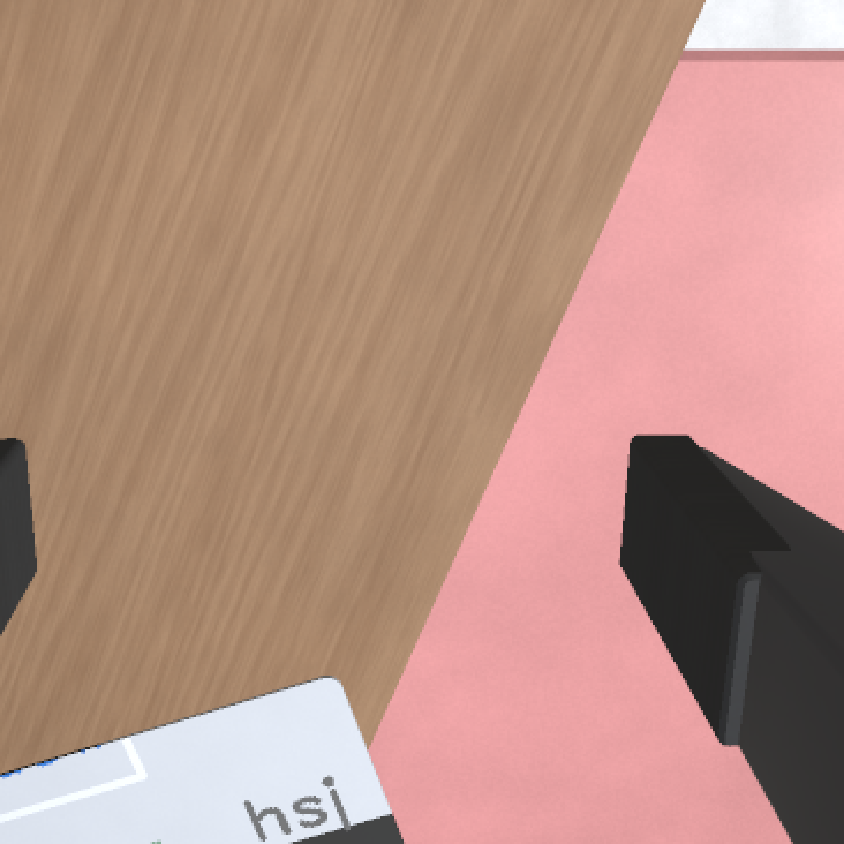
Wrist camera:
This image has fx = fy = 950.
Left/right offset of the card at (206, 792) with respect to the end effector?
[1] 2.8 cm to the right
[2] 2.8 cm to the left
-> [2]
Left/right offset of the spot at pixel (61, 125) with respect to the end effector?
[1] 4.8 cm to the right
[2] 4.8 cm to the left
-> [2]
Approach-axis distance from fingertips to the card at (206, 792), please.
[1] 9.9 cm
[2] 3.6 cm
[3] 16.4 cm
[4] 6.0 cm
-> [4]
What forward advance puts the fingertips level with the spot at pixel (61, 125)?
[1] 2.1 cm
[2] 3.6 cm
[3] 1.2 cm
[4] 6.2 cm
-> [4]
